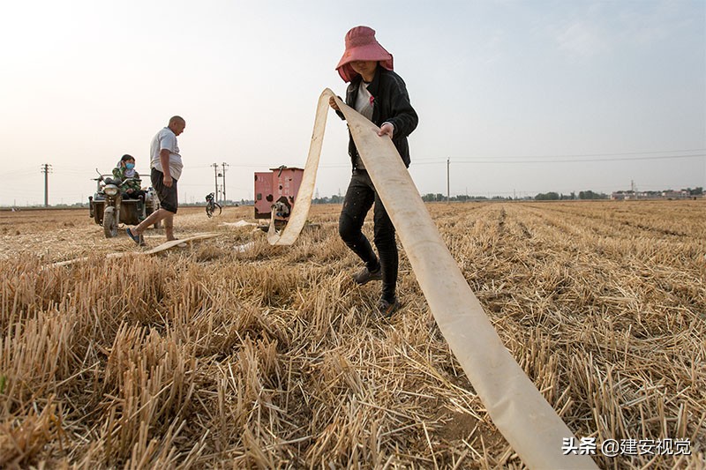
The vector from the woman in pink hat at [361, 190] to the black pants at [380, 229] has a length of 0.30 metres.
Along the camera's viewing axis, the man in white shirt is 4.60 metres out.
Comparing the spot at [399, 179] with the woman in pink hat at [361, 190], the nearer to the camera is the spot at [399, 179].
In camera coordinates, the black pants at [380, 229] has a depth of 2.38 metres.
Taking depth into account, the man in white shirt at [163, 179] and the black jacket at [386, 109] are 3.29 metres apart.
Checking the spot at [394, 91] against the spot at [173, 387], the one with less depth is the spot at [173, 387].
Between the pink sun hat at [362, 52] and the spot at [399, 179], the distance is 0.93 metres.
